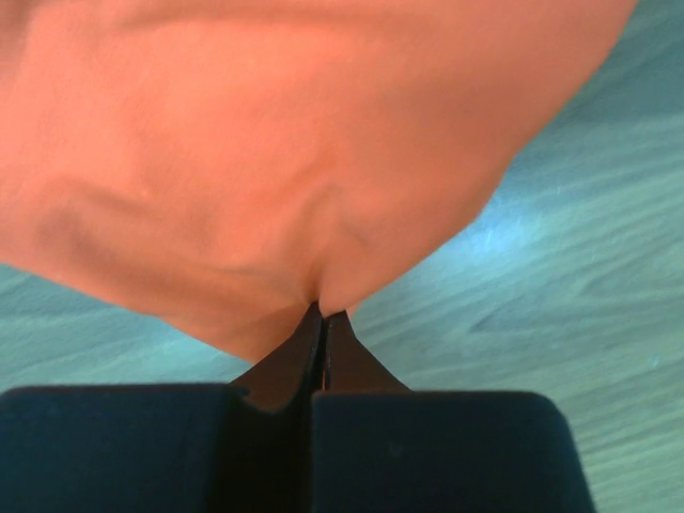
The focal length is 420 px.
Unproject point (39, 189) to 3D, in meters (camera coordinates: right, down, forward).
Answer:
(-0.099, -0.024, 0.134)

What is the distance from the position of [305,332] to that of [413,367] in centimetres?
6.8

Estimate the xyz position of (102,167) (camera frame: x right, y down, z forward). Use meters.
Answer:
(-0.078, -0.031, 0.133)

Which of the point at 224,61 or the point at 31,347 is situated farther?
the point at 31,347

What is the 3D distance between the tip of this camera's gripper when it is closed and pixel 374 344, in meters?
0.025

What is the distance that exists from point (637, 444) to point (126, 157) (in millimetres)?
234

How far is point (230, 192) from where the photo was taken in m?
0.139

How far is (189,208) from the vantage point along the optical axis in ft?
0.455

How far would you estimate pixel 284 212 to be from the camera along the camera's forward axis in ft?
0.460

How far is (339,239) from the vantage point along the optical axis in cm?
14.5

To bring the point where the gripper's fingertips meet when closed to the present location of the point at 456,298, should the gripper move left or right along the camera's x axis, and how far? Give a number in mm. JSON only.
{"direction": "right", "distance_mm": 48}

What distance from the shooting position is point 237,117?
0.134 m

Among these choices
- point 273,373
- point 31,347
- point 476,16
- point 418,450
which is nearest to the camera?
point 418,450

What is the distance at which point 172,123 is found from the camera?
0.133m

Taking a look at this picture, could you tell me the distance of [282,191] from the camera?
0.140 meters

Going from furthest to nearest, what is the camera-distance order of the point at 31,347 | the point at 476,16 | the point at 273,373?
1. the point at 31,347
2. the point at 476,16
3. the point at 273,373

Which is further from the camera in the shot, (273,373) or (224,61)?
(224,61)

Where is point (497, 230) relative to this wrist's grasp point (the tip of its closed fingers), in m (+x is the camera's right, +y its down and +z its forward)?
(0.061, -0.028, 0.003)

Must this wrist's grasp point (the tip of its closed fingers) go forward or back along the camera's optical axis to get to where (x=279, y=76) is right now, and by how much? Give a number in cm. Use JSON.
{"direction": "back", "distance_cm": 1.8}

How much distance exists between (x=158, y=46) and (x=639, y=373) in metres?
0.217

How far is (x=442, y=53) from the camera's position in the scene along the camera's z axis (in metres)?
0.131

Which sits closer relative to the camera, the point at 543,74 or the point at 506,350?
the point at 543,74

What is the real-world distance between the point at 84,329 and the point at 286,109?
10.7 centimetres

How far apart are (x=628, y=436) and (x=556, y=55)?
0.525 ft

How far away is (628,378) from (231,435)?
7.47 inches

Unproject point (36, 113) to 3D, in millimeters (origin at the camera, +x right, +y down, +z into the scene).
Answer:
(-96, -47, 129)

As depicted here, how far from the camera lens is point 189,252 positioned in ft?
0.467
